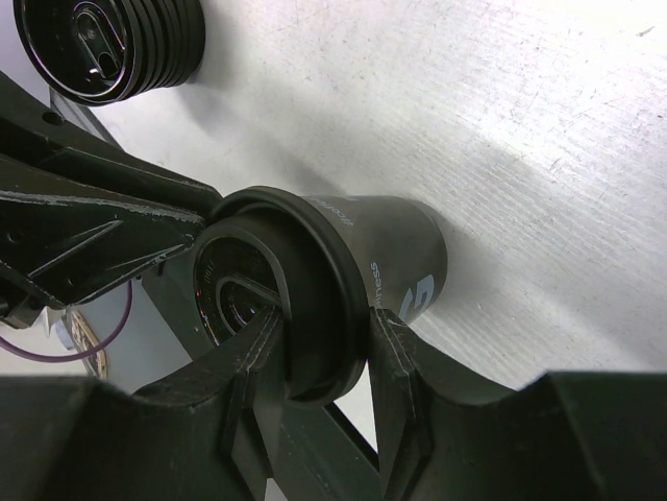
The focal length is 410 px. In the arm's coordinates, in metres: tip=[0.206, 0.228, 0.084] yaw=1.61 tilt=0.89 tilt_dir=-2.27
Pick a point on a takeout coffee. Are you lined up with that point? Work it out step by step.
Takeout coffee: pixel (401, 262)
Going straight down, the gripper lands at: (426, 253)
Error right in the picture ≈ 0.007 m (measured parallel to the ground, though from here the point appears left of the landing spot)
Error up in the picture ≈ 0.006 m (measured parallel to the ground, though from here the point appears below the landing spot)
Picture right, in the arm's axes = (cos(yaw), sin(yaw)) = (cos(1.61), sin(1.61)) = (-0.039, 0.999)
Picture up, in the arm's axes = (-sin(yaw), cos(yaw)) = (-0.999, -0.039)
Move = error right * picture right + error up * picture up = 0.007 * (-0.039, 0.999) + 0.006 * (-0.999, -0.039) = (-0.006, 0.007) m
Goal = tip + move = (0.206, 0.228) + (-0.006, 0.007) = (0.200, 0.235) m
Length of the move = sqrt((-0.006)^2 + 0.007^2) = 0.009 m
Lined up (within 0.02 m)? 0.009 < 0.02, so yes
